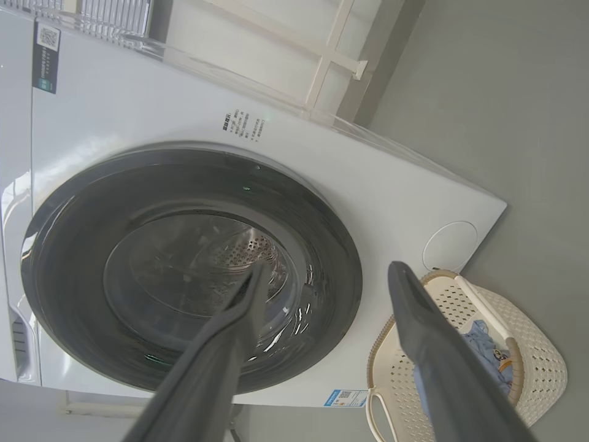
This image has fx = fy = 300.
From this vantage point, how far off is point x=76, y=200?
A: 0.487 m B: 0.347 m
B
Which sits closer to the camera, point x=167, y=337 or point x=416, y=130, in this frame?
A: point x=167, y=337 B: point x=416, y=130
A
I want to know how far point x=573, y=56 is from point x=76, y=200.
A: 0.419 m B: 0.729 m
B
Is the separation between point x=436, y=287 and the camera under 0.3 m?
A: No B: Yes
A
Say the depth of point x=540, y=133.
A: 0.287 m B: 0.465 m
B
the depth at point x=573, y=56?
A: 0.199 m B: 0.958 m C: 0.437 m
C
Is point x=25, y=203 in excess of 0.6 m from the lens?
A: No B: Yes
A
